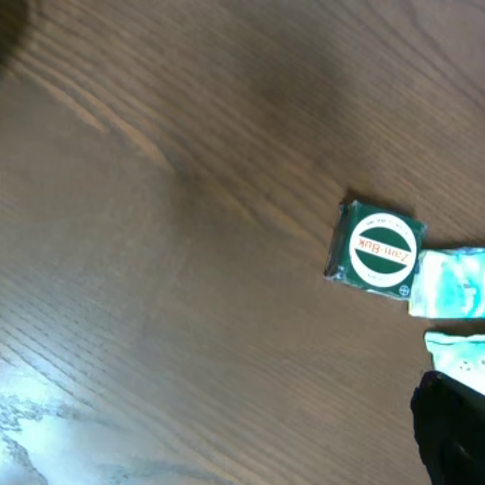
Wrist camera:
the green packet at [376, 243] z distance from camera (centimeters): 33.0
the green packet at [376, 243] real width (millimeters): 64
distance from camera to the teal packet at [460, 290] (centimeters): 33.2
